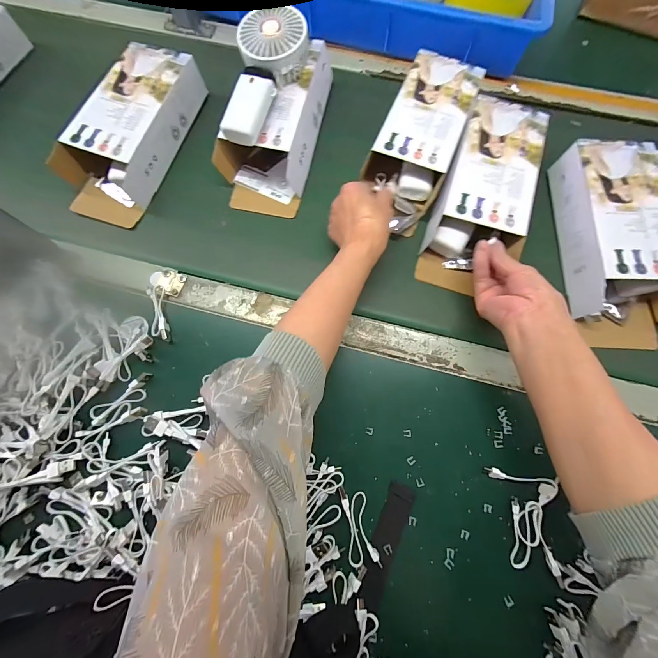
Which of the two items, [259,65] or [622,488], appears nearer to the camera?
[622,488]

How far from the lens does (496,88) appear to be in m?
0.462

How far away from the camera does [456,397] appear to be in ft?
1.107

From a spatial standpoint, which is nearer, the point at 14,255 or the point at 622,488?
the point at 622,488

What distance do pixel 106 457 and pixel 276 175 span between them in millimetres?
406

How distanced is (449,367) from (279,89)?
424 millimetres

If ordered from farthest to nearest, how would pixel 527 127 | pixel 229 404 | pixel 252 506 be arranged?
pixel 527 127
pixel 229 404
pixel 252 506

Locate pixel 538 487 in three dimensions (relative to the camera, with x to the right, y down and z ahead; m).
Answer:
(0.219, 0.165, 0.311)

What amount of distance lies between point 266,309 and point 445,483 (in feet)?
0.923

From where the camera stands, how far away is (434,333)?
36.6 cm

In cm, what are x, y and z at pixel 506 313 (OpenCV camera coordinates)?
(17.4, -1.5, 29.2)

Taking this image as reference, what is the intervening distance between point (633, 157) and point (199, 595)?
590 millimetres

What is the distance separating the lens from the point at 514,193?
35.7 cm

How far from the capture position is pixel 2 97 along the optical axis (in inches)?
18.72

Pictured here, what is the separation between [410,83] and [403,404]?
1.392 ft

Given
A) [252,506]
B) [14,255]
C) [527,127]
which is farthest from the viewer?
[527,127]

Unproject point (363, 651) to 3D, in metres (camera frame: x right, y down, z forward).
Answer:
(0.032, 0.295, 0.273)

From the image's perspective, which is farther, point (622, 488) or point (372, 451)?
point (372, 451)

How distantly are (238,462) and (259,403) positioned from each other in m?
0.038

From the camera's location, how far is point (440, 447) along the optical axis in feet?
1.064

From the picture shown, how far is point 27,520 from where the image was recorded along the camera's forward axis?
30.3 cm

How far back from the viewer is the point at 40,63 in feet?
1.624

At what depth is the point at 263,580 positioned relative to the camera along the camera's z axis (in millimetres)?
150
